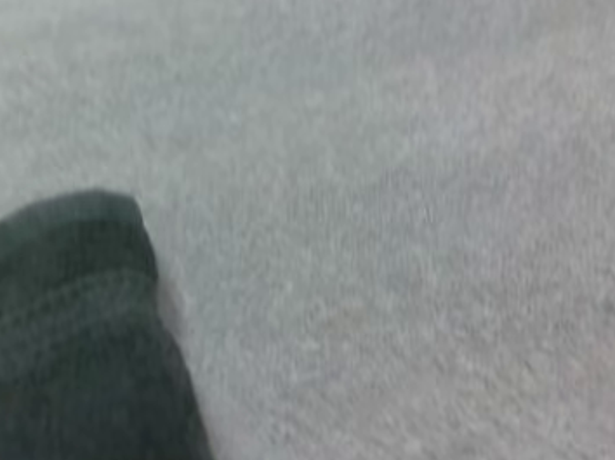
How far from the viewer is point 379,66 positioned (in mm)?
480

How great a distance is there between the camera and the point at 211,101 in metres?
0.473

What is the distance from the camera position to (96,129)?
1.526 feet

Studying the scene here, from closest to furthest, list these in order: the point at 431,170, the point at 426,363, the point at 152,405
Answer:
the point at 152,405 < the point at 426,363 < the point at 431,170

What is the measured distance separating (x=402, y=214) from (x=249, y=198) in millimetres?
62

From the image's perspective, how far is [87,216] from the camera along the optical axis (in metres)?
0.394

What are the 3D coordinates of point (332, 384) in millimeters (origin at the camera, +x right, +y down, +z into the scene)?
(9, 54, 366)

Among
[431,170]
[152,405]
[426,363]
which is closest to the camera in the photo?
[152,405]

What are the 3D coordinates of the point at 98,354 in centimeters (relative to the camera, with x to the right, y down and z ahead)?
(-7.0, 4.2, 35.1)

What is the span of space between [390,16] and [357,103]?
6.1 centimetres

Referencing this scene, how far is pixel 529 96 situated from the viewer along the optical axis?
0.459 meters

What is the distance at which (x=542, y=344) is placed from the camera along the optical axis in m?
0.372

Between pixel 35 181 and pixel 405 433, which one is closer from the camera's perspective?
pixel 405 433

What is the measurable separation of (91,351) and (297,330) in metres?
0.076

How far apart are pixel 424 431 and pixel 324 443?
3.4cm

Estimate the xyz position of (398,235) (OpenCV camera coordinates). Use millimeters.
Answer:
(35, 2, 411)

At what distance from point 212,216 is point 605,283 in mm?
152

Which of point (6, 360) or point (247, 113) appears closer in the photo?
point (6, 360)

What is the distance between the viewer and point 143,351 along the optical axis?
35.0 centimetres

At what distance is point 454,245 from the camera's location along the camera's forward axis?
1.332 ft

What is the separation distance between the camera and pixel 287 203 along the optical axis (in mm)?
427

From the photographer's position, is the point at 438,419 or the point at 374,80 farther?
the point at 374,80

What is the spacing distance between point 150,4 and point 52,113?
85 millimetres
